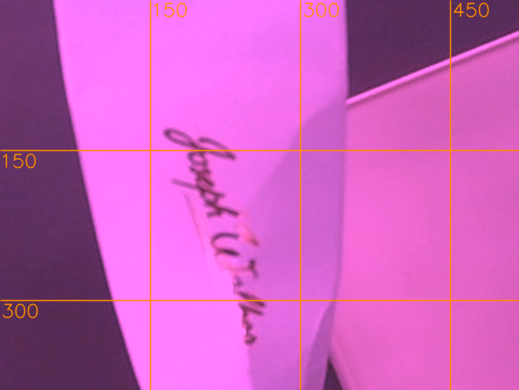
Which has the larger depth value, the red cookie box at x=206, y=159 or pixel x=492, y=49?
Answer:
Pixel x=492, y=49.
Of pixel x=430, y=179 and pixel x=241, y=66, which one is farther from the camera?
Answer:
Pixel x=430, y=179.
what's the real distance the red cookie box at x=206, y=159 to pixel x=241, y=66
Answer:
Roughly 1.2 cm.
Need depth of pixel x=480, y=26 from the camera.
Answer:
Roughly 45.3 cm.
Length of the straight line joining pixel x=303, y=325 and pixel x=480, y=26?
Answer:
Roughly 40.0 cm.
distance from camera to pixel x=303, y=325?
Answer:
Roughly 9.8 cm.
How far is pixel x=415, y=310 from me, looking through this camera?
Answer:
Roughly 49.7 cm.
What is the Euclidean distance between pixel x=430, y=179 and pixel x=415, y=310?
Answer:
Roughly 9.6 cm.
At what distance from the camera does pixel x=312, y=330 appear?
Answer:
Roughly 9.9 cm.
